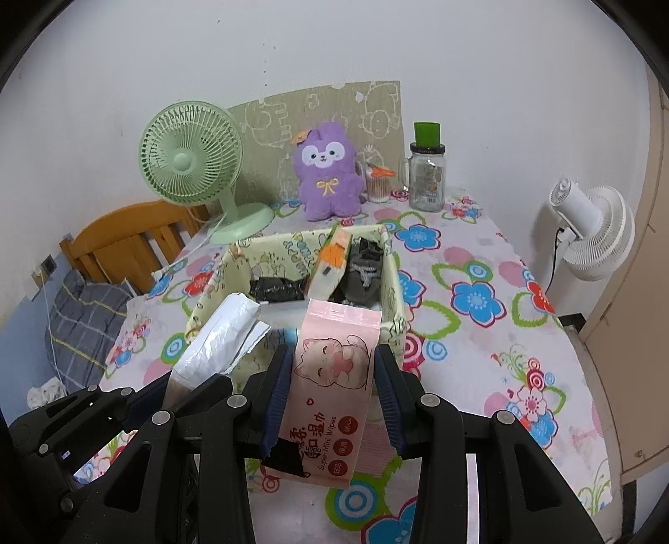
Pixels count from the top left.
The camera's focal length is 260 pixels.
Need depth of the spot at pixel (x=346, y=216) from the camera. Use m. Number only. 0.525
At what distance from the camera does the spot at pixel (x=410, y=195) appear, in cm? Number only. 50.4
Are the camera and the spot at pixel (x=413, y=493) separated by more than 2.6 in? yes
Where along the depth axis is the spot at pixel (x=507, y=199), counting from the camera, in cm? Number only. 58.1
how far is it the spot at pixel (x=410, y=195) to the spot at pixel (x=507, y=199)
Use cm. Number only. 34.9
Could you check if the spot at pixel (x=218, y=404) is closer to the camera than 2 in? no
